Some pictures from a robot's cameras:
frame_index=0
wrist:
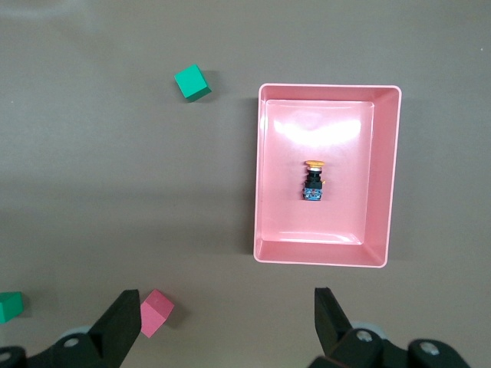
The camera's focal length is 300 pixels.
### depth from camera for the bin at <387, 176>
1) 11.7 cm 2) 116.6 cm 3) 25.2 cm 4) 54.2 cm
4

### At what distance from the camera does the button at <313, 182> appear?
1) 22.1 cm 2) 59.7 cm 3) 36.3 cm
2

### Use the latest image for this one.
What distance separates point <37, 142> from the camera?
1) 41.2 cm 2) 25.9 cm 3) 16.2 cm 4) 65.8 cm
4

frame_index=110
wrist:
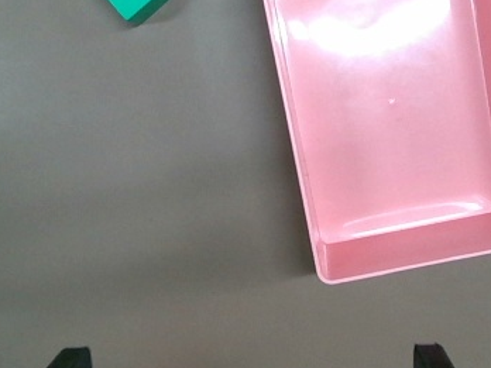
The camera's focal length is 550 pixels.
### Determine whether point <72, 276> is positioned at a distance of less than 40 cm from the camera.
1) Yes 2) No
2

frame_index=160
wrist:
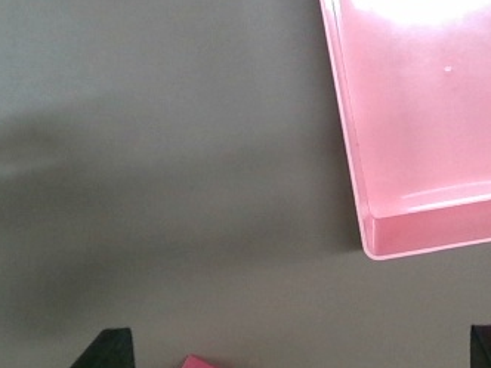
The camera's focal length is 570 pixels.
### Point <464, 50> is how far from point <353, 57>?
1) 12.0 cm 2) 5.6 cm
1

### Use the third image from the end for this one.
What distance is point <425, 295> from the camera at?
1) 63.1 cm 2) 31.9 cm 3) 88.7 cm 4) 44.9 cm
1

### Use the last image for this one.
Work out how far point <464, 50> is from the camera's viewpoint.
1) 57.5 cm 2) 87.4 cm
1

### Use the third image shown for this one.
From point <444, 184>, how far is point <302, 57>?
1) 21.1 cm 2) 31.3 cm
1

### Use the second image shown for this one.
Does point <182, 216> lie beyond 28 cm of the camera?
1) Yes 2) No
1

